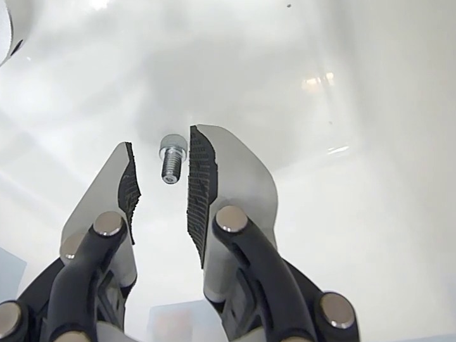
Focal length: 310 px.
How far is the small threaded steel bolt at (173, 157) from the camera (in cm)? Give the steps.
Physical size ≈ 2.3 cm
Opposite edges: (173, 133), (173, 183)
Size in the image = 183 − 133 = 50 px
Depth = focal length × physical size ÷ size in the image = 310 × 2.3 ÷ 50 = 14.3 cm
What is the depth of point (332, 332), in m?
0.065
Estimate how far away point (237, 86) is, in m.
0.118
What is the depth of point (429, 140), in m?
0.127
